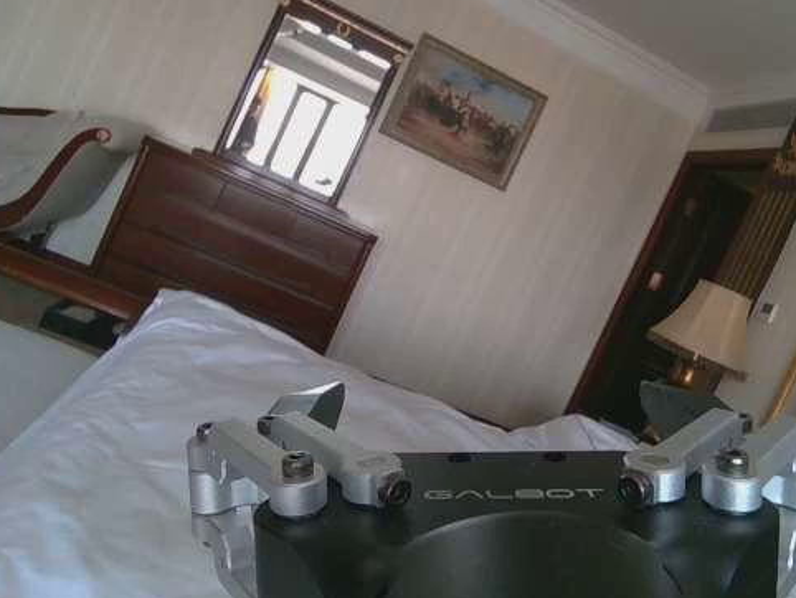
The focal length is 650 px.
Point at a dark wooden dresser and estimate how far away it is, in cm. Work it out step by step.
Position in the image: (233, 240)
Opposite edges: (120, 200), (349, 299)
Apparent span = sqrt((349 - 120)**2 + (299 - 200)**2) = 249 px
Actual span ~ 109.5 cm
Distance = focal length * actual span / apparent span = 650 * 109.5 / 249 = 285.8 cm
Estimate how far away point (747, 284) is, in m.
2.829
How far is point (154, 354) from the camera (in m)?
1.227
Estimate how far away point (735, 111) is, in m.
3.494
